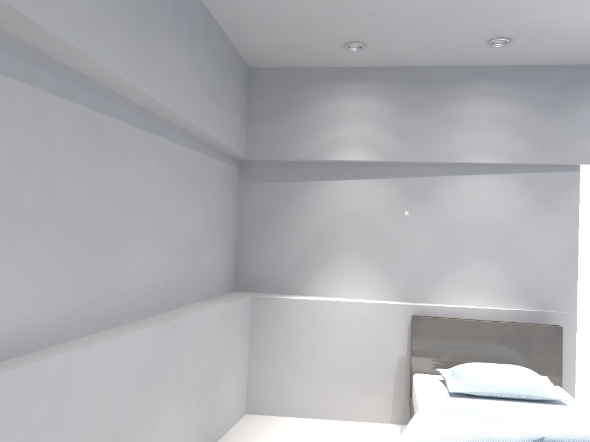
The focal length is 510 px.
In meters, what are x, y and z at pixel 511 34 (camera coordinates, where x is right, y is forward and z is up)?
(1.41, 3.34, 1.22)

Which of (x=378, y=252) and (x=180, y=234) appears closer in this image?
(x=180, y=234)

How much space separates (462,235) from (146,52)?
269cm

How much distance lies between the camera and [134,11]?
2224 millimetres

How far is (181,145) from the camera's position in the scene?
10.2 feet

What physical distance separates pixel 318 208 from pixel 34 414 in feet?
9.06

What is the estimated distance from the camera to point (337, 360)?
12.7ft

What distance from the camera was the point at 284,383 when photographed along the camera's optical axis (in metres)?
3.90

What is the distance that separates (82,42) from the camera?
1845 mm

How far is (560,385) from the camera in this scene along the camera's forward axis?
3552mm

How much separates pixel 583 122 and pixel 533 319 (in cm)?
151

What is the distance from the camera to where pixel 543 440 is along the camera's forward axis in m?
2.15

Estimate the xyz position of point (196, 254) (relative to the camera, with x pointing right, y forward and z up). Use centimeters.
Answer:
(-66, 342, -23)

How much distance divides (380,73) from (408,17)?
90 centimetres

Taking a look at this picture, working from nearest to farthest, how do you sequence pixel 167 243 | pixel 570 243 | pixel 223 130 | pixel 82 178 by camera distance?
pixel 82 178
pixel 167 243
pixel 223 130
pixel 570 243

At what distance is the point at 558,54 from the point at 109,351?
351 cm

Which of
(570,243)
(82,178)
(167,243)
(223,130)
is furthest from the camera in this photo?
(570,243)

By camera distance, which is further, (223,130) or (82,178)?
(223,130)

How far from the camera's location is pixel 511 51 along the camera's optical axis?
3.62 m

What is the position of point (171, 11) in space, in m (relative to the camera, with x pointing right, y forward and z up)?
(-0.63, 2.61, 1.07)

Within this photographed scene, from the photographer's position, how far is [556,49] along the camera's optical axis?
355 centimetres

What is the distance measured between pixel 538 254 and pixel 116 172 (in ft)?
10.1

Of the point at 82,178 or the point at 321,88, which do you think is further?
the point at 321,88
